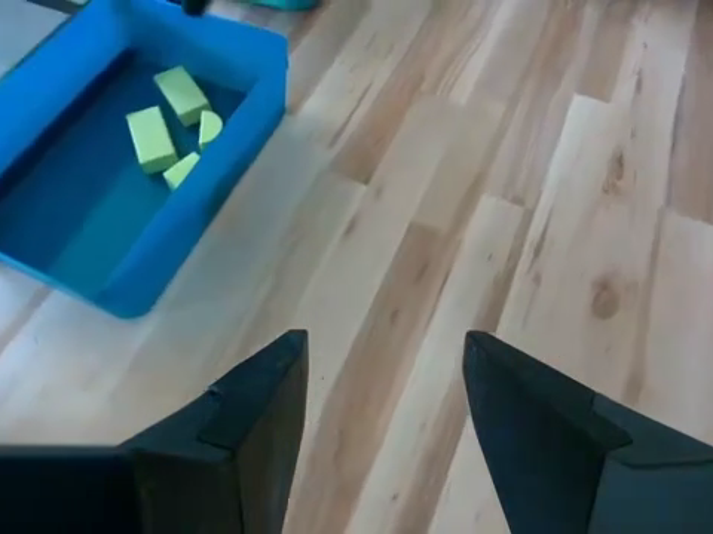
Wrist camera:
### Tell me the distance between the camera and the blue tray at (127,275). I need it in m.
Roughly 0.296 meters.

### How far does the camera sit from the point at (135,367)? I need it in m.
About 0.329 meters.

### How far is the point at (550,166) from me, looking through this camera? I need it in m.
I'd say 0.405 meters.

### The point at (135,367) to the blue tray at (127,275), how far? I need it in m.
About 0.073 meters apart.

